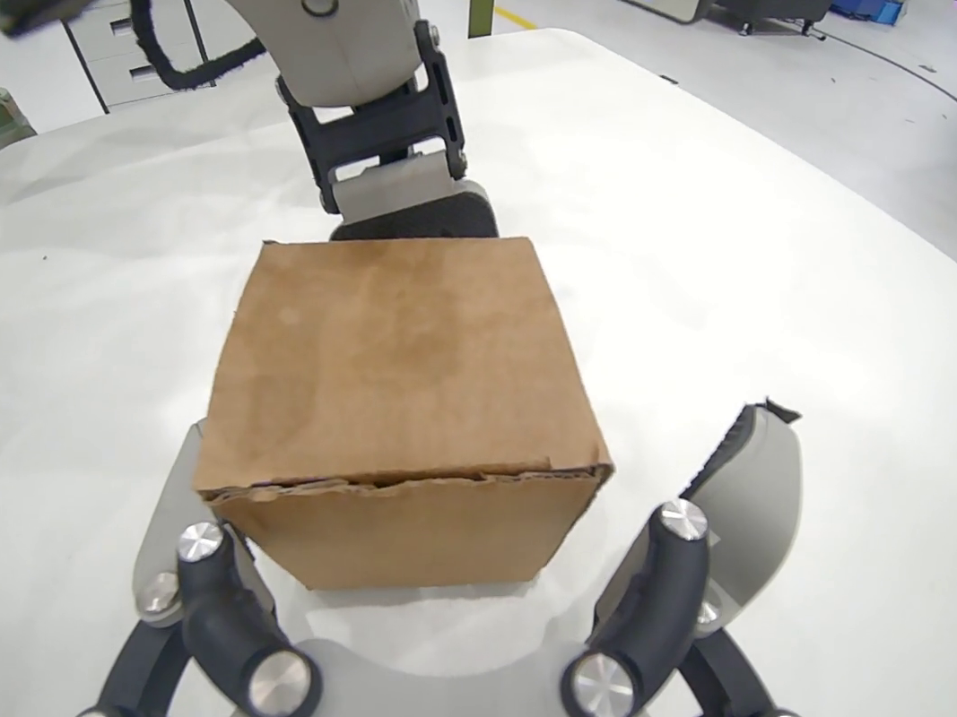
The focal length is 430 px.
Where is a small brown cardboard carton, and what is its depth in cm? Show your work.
Location: (401, 427)
Edge pixels: (207, 419), (590, 408)
Size in pixels = sqrt((590 - 207)^2 + (419 - 408)^2) = 383 px
True size ≈ 7.9 cm
Depth = focal length * true size / size in pixels = 430 * 7.9 / 383 = 8.9 cm
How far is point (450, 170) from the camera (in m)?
0.132
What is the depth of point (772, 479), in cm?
7.5
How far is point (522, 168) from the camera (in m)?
0.298
